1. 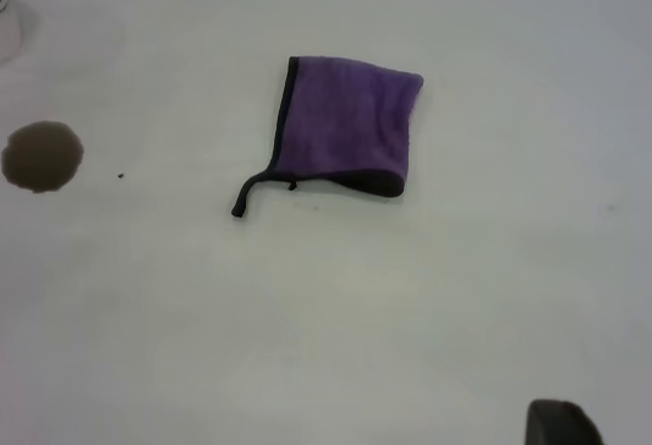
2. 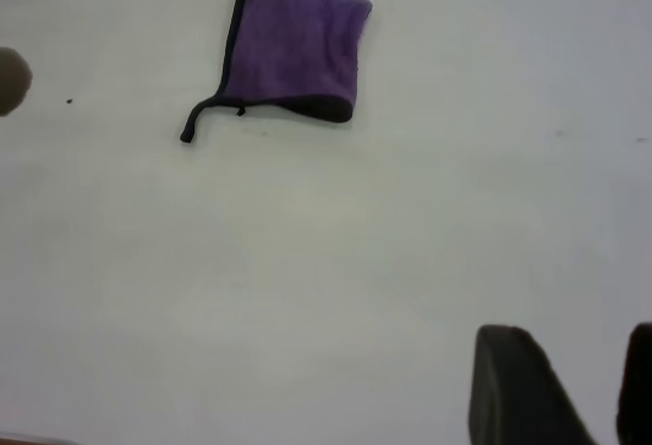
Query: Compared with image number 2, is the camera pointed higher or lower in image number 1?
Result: Higher.
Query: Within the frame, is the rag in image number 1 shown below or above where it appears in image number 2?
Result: Below.
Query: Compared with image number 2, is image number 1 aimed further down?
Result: No.
